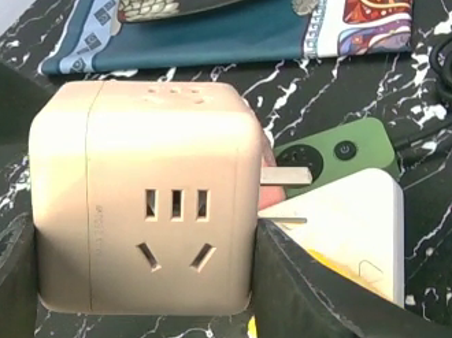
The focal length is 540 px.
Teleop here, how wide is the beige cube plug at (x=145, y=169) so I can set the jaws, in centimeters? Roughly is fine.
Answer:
Best guess: 6 centimeters.
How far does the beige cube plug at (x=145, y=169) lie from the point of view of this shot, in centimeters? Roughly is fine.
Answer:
13 centimeters from the camera.
